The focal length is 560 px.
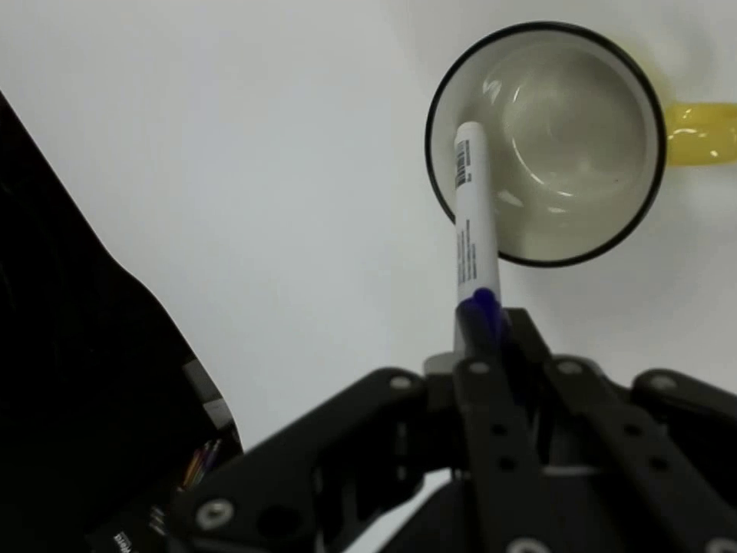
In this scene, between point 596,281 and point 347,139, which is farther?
point 347,139

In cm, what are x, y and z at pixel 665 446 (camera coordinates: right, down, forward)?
(4.9, 2.8, 9.1)

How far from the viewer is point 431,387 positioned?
5.05 inches

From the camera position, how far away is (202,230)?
0.49 meters

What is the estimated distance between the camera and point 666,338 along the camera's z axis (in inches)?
12.21

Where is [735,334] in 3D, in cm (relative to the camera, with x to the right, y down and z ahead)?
(19.4, 3.1, 29.0)

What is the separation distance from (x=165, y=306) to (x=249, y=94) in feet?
0.84

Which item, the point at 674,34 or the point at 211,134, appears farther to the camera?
the point at 211,134

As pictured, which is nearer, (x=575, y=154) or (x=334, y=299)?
(x=575, y=154)

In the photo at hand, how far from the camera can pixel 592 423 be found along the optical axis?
0.10m

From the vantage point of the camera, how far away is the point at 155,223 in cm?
52.1

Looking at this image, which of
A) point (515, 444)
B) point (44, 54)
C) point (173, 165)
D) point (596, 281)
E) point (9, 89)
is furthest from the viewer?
point (9, 89)

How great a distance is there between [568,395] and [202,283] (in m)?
0.45

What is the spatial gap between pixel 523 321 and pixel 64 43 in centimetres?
49.6

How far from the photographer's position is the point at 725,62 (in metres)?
0.25

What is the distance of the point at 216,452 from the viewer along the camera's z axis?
849mm

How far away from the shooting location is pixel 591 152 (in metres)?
0.26

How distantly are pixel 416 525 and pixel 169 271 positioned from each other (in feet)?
1.62

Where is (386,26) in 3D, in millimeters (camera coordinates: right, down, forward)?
(11, -145, 328)

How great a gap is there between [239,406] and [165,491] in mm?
344

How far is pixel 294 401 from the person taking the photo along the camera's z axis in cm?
51.5

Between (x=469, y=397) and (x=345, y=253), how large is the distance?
307 millimetres

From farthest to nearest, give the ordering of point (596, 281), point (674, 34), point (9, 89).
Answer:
point (9, 89)
point (596, 281)
point (674, 34)
